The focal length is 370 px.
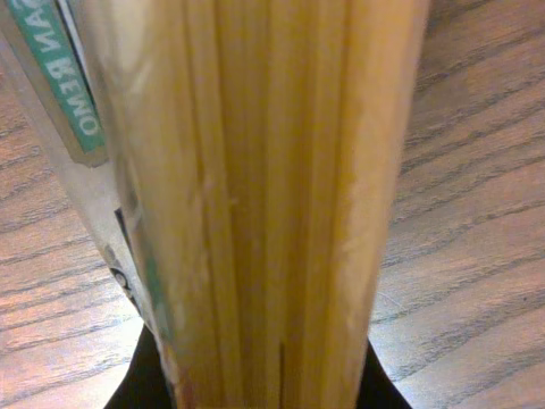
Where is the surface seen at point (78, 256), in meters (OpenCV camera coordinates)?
(-0.055, 0.015, 0.102)

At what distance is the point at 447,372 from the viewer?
0.119 m

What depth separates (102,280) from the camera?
10.5cm

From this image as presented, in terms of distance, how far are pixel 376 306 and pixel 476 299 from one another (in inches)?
1.13

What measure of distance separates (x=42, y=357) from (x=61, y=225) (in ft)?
0.170

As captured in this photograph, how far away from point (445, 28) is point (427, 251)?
5.5 centimetres

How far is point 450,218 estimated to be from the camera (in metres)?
0.097

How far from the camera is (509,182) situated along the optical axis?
0.093m

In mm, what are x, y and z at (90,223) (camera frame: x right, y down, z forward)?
(-49, 5, 97)

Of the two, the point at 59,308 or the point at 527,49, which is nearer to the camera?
the point at 527,49

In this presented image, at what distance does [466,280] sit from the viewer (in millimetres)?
105

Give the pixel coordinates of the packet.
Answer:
(268, 181)

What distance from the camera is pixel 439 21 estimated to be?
0.078m

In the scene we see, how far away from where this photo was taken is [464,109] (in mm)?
86

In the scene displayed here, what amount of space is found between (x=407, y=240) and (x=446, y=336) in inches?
1.49

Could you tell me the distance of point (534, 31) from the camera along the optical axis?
7.9 centimetres
